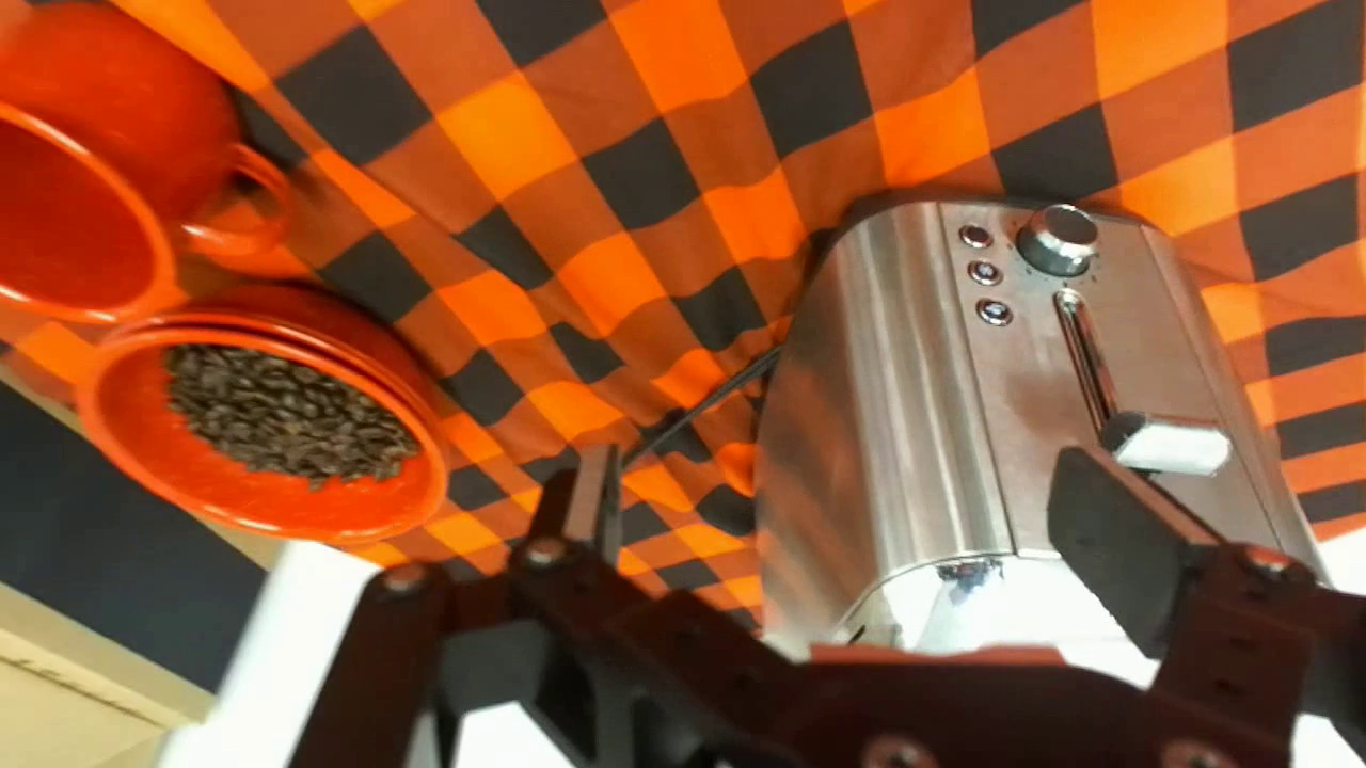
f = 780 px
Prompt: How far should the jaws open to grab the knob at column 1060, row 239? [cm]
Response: 2.5 centimetres

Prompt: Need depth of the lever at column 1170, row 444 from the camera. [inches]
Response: 8.6 inches

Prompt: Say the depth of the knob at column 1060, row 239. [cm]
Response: 26.4 centimetres

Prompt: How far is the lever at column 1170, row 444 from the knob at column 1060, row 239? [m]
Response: 0.081 metres

